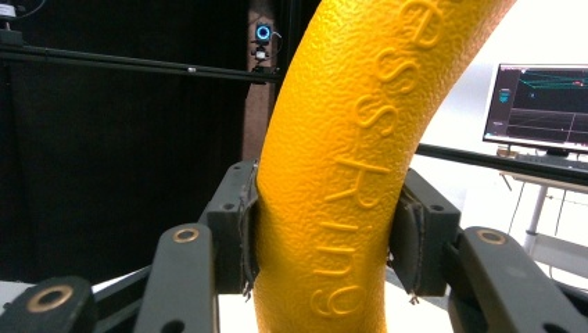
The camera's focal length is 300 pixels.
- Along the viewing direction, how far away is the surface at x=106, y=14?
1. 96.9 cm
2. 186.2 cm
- 1. 96.9 cm
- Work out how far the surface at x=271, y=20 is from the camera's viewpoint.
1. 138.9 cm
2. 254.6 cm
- 1. 138.9 cm
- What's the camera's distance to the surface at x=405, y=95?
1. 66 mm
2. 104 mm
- 1. 66 mm
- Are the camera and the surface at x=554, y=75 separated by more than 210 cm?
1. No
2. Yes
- 1. No
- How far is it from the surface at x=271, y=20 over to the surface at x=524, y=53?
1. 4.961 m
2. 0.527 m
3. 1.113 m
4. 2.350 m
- 3. 1.113 m
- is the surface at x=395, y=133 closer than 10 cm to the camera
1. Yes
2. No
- 1. Yes
